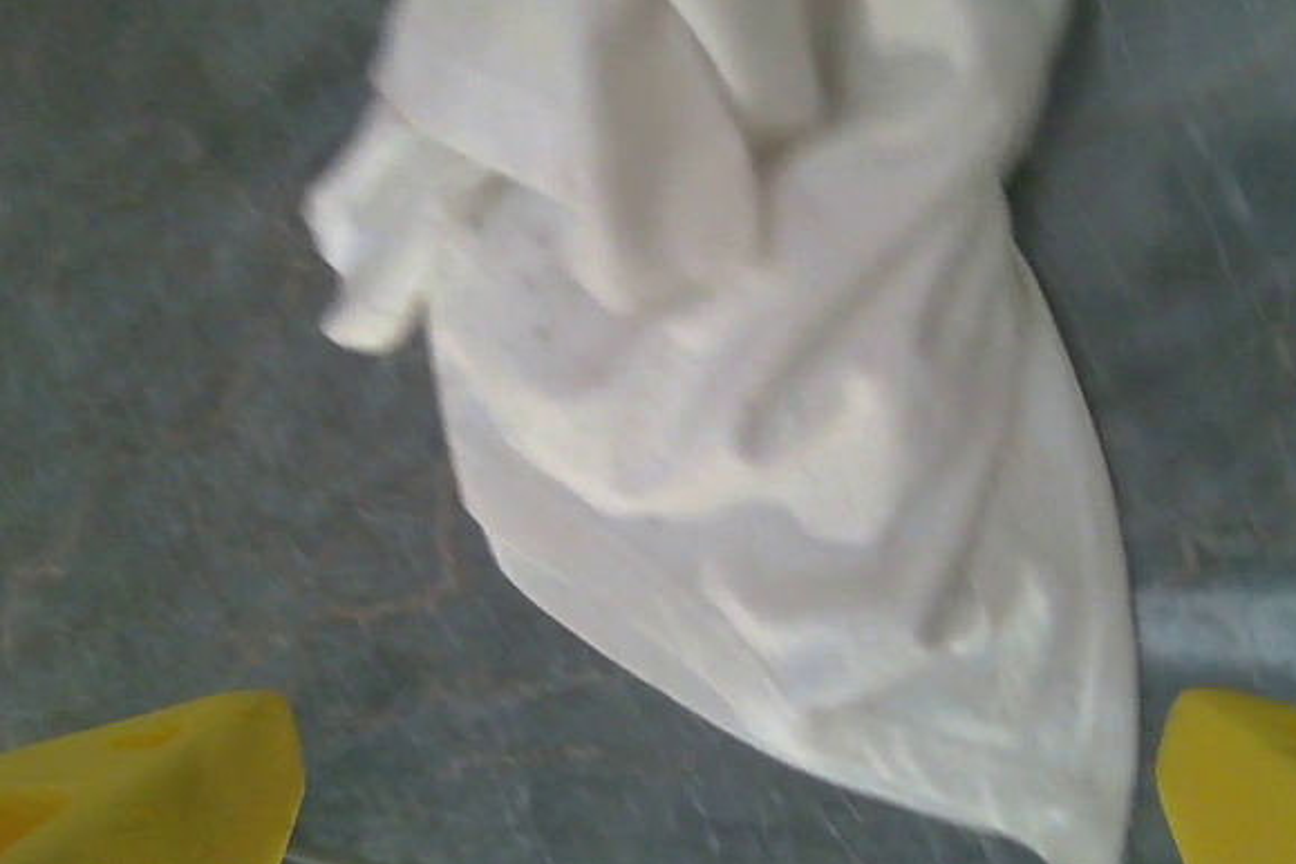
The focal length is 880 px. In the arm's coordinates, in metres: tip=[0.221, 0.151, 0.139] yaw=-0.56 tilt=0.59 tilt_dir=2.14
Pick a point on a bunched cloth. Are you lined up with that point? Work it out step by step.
Bunched cloth: at (762, 388)
Going straight down, the gripper lands at: (1002, 467)
Offset right in the picture ≈ -0.043 m
Offset up in the picture ≈ 0.019 m
Picture right, in the arm's axes = (cos(yaw), sin(yaw)) = (cos(-0.56), sin(-0.56)) = (0.847, -0.531)
Picture up, in the arm's axes = (-sin(yaw), cos(yaw)) = (0.531, 0.847)
Move = offset right * picture right + offset up * picture up = -0.043 * (0.847, -0.531) + 0.019 * (0.531, 0.847) = (-0.026, 0.039) m
Goal = tip + move = (0.221, 0.151) + (-0.026, 0.039) = (0.195, 0.190) m
Length of the move = sqrt((-0.026)^2 + 0.039^2) = 0.047 m
Lined up (within 0.02 m)? 0.047 >= 0.02, so no
